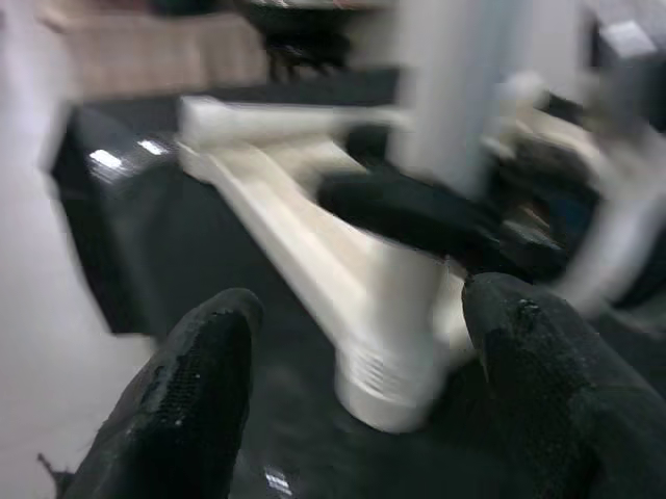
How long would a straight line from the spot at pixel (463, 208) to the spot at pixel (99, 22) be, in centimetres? 114.9 cm
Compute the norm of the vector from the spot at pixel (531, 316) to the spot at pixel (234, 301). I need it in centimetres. 5.9 cm
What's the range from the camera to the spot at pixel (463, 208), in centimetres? 13.8 cm
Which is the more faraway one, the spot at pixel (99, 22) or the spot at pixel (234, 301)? The spot at pixel (99, 22)
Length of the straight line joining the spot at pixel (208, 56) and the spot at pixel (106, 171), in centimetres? 84.1 cm
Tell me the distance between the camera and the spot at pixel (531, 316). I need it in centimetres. 7.3 cm
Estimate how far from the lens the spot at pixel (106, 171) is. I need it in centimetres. 44.4 cm
